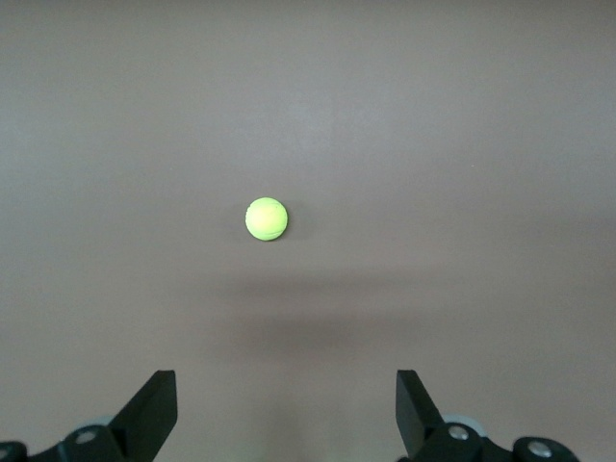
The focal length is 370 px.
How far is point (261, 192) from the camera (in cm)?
61.6
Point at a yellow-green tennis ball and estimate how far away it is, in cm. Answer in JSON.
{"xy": [266, 214], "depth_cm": 57.2}
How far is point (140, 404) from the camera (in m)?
0.123
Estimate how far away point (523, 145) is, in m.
0.589
